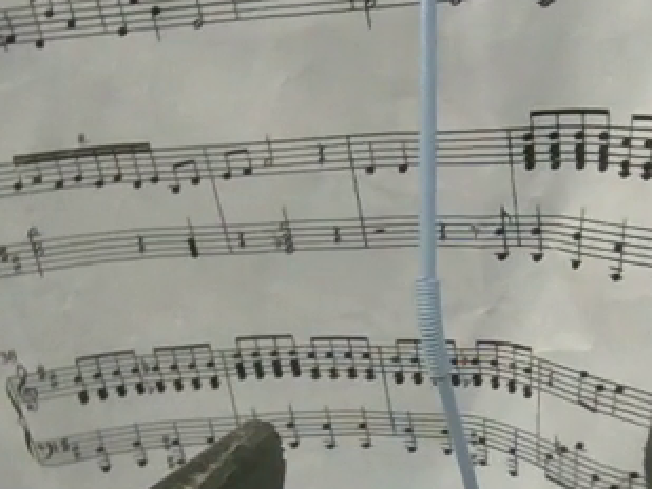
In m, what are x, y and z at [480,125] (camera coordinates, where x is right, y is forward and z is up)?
(0.032, 0.187, 0.024)

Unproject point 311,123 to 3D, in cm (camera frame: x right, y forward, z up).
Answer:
(-0.2, 20.2, 2.5)

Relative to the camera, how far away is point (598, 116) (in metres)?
0.175

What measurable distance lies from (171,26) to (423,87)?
0.184 feet

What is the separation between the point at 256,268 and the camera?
22.3 centimetres

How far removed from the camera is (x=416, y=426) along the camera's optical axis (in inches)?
8.85

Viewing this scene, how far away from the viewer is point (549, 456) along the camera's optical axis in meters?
0.199

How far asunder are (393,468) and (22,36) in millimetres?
132

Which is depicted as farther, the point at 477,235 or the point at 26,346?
the point at 26,346

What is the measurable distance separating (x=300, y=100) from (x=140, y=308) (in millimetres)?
70

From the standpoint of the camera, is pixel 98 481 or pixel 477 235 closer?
pixel 477 235

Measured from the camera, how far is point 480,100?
7.28 inches

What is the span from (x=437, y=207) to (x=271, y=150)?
0.128 ft

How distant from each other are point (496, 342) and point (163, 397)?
90 mm

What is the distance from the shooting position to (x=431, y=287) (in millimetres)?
202

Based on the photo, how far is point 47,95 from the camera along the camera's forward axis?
0.729 ft

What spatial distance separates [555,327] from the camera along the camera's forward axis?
192mm

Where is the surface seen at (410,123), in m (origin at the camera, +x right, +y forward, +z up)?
(0.018, 0.194, 0.025)

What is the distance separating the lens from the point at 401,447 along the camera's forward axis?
22.9 cm

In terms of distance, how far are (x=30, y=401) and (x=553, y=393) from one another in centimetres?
13.4
